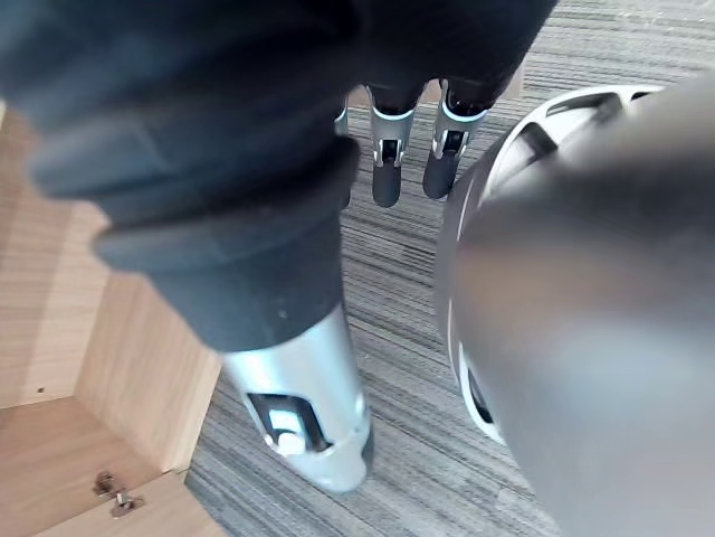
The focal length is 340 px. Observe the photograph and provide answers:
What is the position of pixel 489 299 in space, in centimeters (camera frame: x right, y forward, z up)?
(4.8, 11.5, -0.6)

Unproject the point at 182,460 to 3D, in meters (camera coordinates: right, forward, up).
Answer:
(-0.366, 0.758, -0.399)

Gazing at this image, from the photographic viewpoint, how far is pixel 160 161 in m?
0.043

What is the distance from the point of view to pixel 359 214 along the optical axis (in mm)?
673

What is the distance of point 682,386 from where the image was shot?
0.063 metres

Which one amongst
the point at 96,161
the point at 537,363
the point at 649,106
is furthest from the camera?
the point at 649,106

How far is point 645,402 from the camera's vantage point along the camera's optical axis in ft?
0.221

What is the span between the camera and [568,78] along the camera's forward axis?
0.543m

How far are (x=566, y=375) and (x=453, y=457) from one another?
1.927 ft

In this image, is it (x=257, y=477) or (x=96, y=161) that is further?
(x=257, y=477)

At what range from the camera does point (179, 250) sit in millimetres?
50

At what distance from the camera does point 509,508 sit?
1.715ft

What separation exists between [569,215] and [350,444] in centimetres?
8.8

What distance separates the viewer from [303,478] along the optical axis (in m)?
0.666

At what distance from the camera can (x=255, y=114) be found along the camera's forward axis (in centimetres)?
4.3

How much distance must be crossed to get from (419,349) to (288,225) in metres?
0.579

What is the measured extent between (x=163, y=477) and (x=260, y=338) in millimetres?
837

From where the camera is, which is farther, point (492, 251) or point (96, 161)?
point (492, 251)

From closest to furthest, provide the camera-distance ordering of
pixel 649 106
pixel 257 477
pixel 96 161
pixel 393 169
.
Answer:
pixel 96 161 < pixel 649 106 < pixel 393 169 < pixel 257 477

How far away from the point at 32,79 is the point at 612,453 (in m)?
0.117

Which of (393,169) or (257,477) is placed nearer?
(393,169)

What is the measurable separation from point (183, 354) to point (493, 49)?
2.546 ft

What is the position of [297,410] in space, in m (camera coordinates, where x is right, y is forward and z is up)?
(-0.011, 0.077, -0.029)
